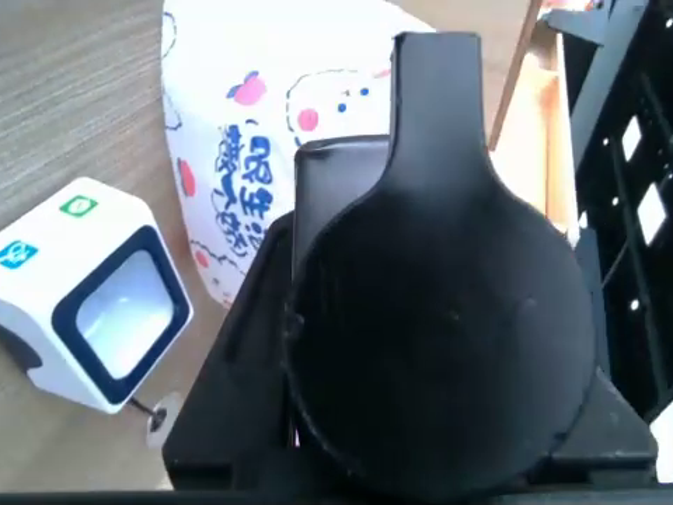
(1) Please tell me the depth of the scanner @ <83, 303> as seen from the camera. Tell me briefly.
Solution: 243 mm, roughly.
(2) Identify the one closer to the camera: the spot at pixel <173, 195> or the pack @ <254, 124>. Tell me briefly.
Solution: That's the pack @ <254, 124>.
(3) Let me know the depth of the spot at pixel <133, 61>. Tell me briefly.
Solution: I'd estimate 303 mm.
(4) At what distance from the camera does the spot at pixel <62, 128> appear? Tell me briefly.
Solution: The spot at pixel <62, 128> sits about 267 mm away.
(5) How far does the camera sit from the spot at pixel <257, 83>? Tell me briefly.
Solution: About 301 mm from the camera.
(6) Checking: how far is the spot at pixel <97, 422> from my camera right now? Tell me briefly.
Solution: 376 mm.
